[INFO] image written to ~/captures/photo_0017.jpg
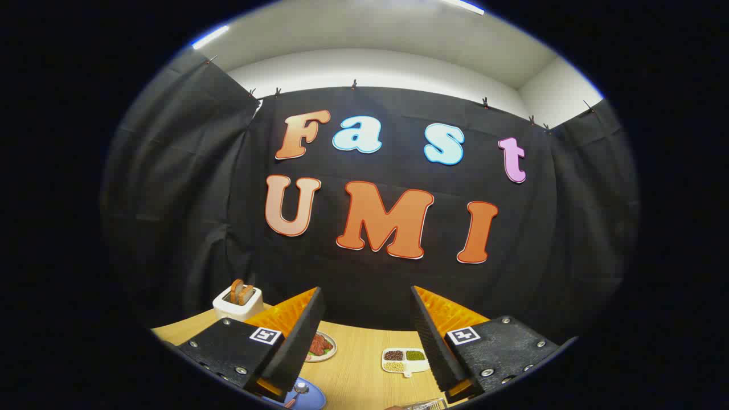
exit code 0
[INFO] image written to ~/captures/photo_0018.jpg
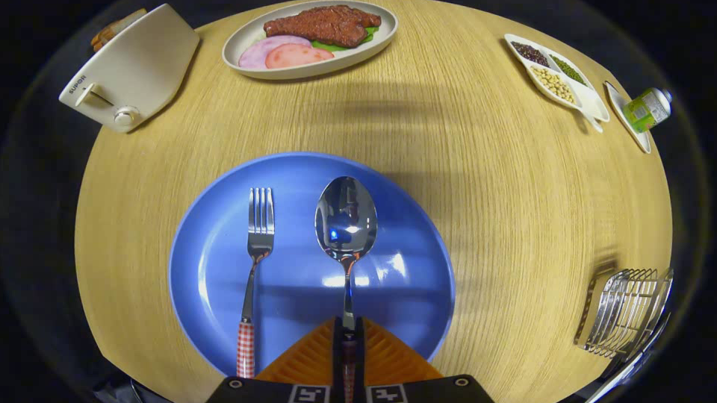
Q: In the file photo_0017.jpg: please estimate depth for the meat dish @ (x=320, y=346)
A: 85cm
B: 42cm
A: B
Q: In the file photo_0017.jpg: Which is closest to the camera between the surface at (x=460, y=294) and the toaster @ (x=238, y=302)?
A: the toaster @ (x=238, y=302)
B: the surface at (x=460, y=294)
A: A
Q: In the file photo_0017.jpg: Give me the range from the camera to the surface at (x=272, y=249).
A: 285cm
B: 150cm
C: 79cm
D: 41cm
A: C
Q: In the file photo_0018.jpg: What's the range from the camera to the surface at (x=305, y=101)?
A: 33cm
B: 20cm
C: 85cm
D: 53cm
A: B
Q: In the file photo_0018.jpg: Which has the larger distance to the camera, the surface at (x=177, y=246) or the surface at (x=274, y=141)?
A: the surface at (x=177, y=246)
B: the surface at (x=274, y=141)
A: B
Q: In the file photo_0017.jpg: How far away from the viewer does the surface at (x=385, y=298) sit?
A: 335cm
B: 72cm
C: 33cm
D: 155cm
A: B
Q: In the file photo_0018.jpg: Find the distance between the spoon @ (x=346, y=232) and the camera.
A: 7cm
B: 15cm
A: B
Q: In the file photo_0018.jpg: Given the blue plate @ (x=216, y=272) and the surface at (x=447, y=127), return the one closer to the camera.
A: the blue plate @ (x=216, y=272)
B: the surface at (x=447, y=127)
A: A
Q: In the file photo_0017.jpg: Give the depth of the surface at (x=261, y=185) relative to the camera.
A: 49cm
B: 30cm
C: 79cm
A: C
